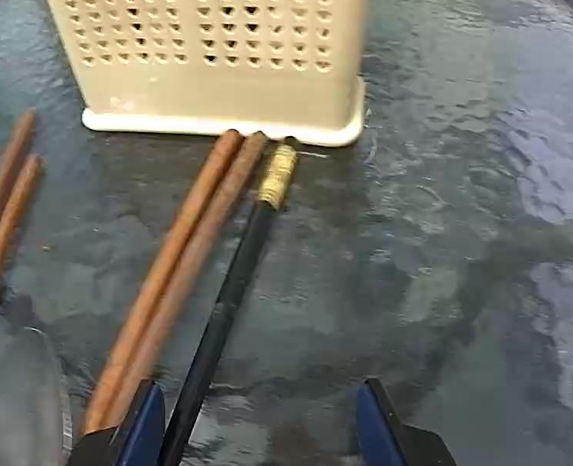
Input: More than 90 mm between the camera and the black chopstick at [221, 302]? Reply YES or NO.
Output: YES.
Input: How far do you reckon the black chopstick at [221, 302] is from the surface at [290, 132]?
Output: 85 mm.
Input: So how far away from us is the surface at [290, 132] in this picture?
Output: 200 mm.
